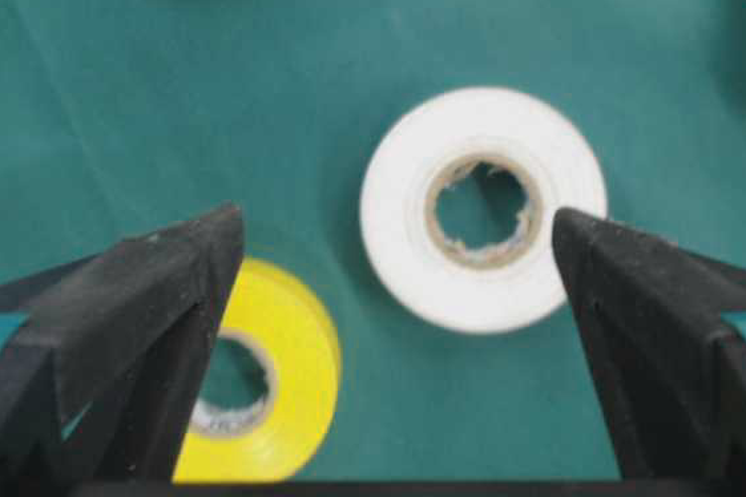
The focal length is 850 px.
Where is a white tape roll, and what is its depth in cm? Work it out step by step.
Location: (500, 286)
Edges: (425, 317), (531, 97)
Span in the image = √((531 - 425)² + (317 - 97)²) = 244 px
Physical span ≈ 7.9 cm
Distance from the camera = focal length × physical span / span in the image = 850 × 7.9 / 244 = 27.5 cm
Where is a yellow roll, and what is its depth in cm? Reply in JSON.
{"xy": [273, 312], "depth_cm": 27.4}
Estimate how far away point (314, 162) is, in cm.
28.9
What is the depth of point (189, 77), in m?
0.287
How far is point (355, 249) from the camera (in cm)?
29.1
